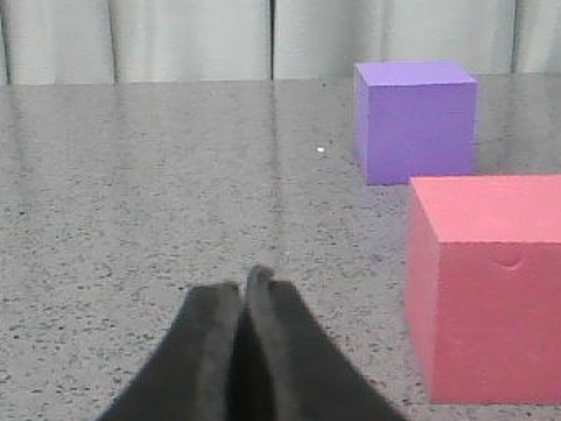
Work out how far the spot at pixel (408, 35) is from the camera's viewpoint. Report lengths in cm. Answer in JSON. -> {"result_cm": 67.9}
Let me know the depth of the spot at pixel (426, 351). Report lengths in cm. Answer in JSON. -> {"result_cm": 29.1}
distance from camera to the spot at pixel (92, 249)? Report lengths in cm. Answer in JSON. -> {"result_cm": 40.2}
